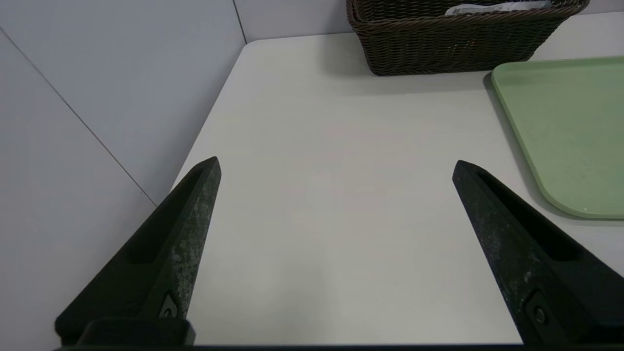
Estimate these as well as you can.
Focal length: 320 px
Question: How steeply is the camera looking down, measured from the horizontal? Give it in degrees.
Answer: Approx. 48°.

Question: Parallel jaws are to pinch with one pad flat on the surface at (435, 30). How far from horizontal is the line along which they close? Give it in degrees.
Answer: Approx. 32°.

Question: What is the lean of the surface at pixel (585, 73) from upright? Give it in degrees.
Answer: Approx. 89°.

